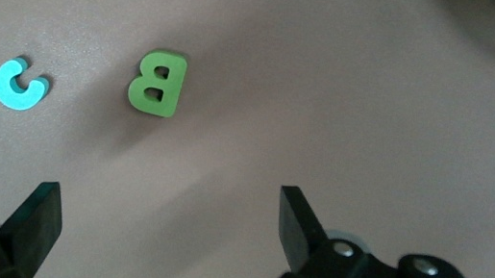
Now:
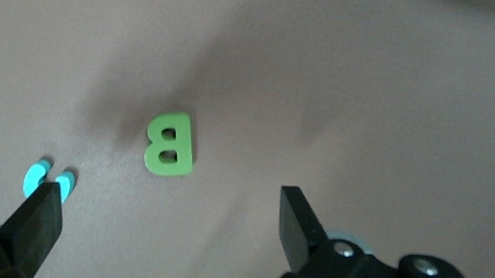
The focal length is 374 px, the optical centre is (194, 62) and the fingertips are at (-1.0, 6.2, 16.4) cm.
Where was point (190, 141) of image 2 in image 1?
[180, 86]
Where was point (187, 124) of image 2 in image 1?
[183, 69]
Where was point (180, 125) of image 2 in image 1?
[175, 67]
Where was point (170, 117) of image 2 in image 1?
[168, 57]
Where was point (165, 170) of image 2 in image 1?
[146, 107]
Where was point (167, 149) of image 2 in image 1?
[155, 87]
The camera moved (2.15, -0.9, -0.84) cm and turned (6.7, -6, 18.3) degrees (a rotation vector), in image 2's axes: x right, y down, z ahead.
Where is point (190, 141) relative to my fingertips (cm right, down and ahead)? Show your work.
In image 1: (180, 86)
Lens distortion: small
Without the rotation = (180, 86) rotated by (-6.7, 6, -18.3) degrees = (234, 127)
Parallax in x = 234 - 190 = 44 px
Pixels from centre = 234 - 194 = 40 px
Depth = (focal length · move right - pixels from centre · move ahead) / parallax = (374 · 2.15 - 40 · (-0.84)) / 44 = (804.1 - (-33.6)) / 44 = 837.7 / 44 = 19.0 cm
Right of the camera = (x - centre x) · depth / focal length = (190 - 194) · 19.0 / 374 = -0.2 cm
Down from the camera = (y - centre y) · depth / focal length = (141 - 62) · 19.0 / 374 = 4.0 cm
Offset = (right, down, depth) - fingertips = (-0.2, 4.0, 19.0) - (-1.0, 6.2, 16.4) = (0.8, -2.2, 2.6) cm
Between the fingers? no
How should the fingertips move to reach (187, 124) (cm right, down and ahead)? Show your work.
In image 1: (183, 69)
Lens distortion: small
Without the rotation = (183, 69) rotated by (-6.7, 6, -18.3) degrees = (231, 109)
Parallax in x = 231 - 187 = 44 px
Pixels from centre = 231 - 194 = 37 px
Depth = (focal length · move right - pixels from centre · move ahead) / parallax = (374 · 2.15 - 37 · (-0.84)) / 44 = (804.1 - (-31.08)) / 44 = 835.18 / 44 = 19.0 cm
Right of the camera = (x - centre x) · depth / focal length = (187 - 194) · 19.0 / 374 = -0.4 cm
Down from the camera = (y - centre y) · depth / focal length = (124 - 62) · 19.0 / 374 = 3.1 cm
Offset = (right, down, depth) - fingertips = (-0.4, 3.1, 19.0) - (-1.0, 6.2, 16.4) = (0.6, -3.1, 2.6) cm
Between the fingers? no
